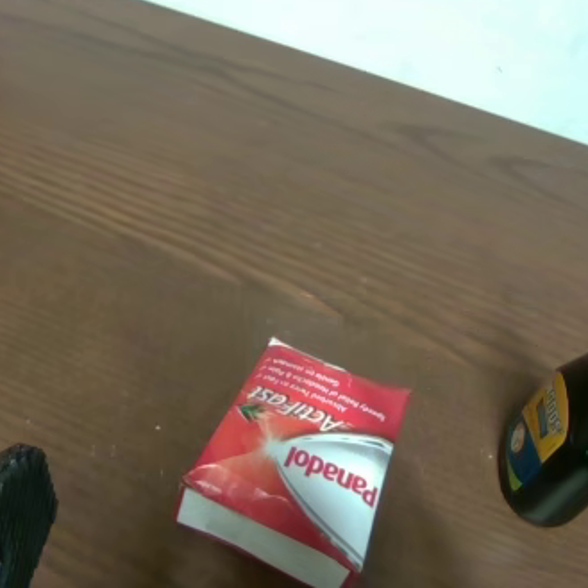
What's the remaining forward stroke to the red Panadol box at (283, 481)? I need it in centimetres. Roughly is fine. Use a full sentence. The gripper's remaining advance to be level with the red Panadol box is 9 cm.
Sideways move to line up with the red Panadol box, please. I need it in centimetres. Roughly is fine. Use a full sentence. I need to move sideways to line up with the red Panadol box, and the move is 1 cm to the left.
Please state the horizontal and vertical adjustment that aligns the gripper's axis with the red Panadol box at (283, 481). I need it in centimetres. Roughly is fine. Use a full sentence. The in-plane displacement from the gripper axis to the red Panadol box at (283, 481) amounts to 1 cm to the left and 10 cm down.
